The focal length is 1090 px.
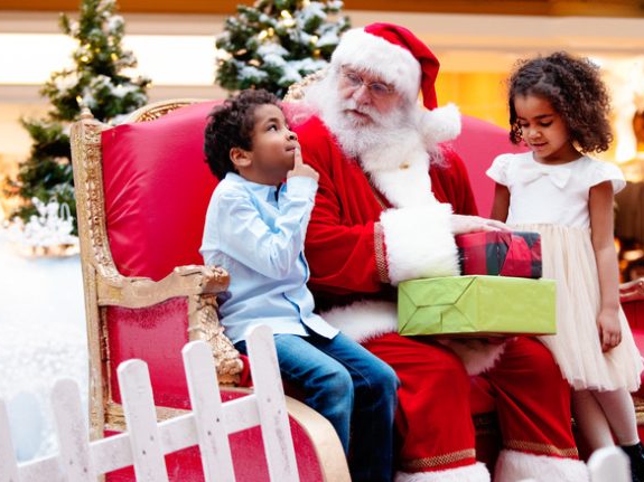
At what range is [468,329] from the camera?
8.50ft

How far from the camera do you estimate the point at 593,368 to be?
2.90 m

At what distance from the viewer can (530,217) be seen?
310 centimetres

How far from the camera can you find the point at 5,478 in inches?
75.1

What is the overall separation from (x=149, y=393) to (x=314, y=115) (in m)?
1.51

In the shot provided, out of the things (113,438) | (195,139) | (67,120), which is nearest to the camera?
(113,438)

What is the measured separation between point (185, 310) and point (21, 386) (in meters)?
2.16

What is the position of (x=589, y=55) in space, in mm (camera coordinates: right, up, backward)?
(2015, 1400, -8165)

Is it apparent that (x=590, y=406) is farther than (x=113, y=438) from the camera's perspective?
Yes

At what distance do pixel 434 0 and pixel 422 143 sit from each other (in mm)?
4919

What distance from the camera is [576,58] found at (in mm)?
3158

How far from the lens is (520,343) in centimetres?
295

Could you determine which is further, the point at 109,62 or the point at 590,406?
the point at 109,62

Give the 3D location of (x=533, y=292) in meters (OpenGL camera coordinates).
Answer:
(0.51, -0.13, -2.64)

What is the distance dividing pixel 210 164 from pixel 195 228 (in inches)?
16.9

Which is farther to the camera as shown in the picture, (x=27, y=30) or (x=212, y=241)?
(x=27, y=30)

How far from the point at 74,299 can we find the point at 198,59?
3.54 metres

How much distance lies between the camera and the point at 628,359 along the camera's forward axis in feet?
9.85

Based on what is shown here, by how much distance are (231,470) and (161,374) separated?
0.81 meters

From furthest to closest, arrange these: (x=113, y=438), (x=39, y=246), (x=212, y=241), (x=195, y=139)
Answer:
(x=39, y=246)
(x=195, y=139)
(x=212, y=241)
(x=113, y=438)

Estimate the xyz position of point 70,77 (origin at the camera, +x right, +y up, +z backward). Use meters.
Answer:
(-1.28, 0.83, -5.61)

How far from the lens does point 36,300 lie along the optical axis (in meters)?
4.77

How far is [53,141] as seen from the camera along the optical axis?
562 cm
